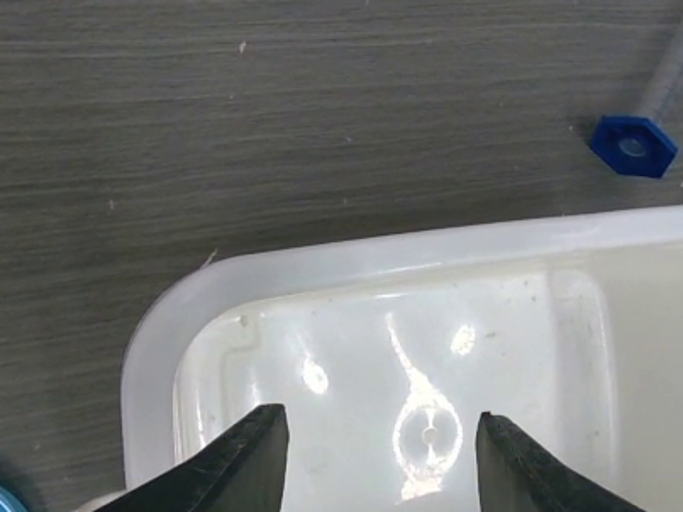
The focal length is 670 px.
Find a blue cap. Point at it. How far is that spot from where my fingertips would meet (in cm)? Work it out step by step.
Where the fingertips would meet: at (379, 421), depth ≈ 14.9 cm
Blue cap: at (634, 146), depth ≈ 42.5 cm
Forward = object depth - fingertip depth = 42.5 - 14.9 = 27.6 cm
Right of the fingertips ≈ 16.0 cm
Down from the fingertips ≈ -14.5 cm
Distance = √(forward² + right² + down²) = √(27.6² + 16.0² + (-14.5)²) = 35.0 cm
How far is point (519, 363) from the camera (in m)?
0.44
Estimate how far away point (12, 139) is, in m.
0.33
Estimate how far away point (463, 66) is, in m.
0.41
